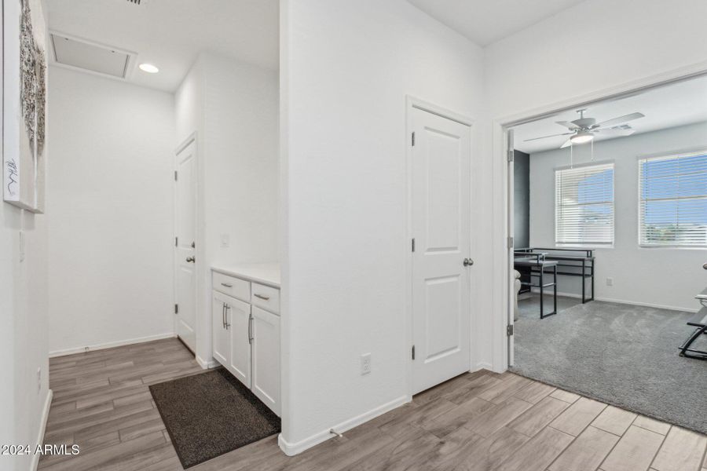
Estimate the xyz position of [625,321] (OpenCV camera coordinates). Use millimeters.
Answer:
(3576, 1130, 4527)

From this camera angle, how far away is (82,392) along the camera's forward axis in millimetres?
2533

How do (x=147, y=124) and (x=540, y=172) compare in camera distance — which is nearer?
(x=147, y=124)

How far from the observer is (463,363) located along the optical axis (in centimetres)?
281

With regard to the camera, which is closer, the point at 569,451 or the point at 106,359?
the point at 569,451

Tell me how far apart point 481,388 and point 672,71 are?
2.35 meters

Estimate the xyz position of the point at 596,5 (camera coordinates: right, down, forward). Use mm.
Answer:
(1625, -1535, 2303)

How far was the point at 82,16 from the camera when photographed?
254cm

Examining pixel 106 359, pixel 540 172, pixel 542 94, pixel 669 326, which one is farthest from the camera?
pixel 540 172

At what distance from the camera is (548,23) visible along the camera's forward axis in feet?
8.36

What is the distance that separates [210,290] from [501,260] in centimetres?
251

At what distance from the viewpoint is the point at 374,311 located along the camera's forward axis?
7.20 ft

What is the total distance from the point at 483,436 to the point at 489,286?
4.05ft

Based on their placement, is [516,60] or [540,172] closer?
[516,60]

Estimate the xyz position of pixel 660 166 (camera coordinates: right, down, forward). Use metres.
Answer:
(4.73, -1.07, 5.31)

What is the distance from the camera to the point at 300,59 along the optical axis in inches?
73.6

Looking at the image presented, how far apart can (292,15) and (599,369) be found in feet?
11.5

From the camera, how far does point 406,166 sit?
7.79 ft

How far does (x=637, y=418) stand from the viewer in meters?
2.16

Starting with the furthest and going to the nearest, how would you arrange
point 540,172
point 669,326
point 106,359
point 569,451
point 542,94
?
point 540,172
point 669,326
point 106,359
point 542,94
point 569,451

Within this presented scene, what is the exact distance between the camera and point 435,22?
8.47 feet

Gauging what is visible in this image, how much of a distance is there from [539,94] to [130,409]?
12.0 feet

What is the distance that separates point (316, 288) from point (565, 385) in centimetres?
210
